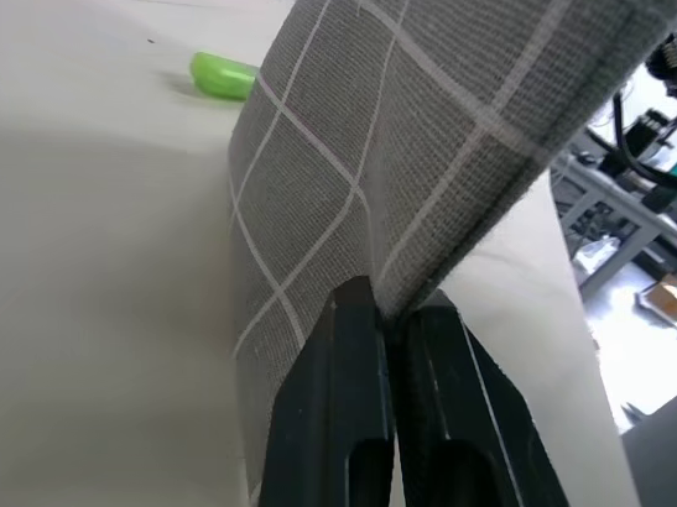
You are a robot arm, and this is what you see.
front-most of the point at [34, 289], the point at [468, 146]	the point at [468, 146]
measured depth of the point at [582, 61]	59 millimeters
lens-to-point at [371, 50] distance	109 millimeters
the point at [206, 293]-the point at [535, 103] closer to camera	the point at [535, 103]
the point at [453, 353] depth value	66 millimeters
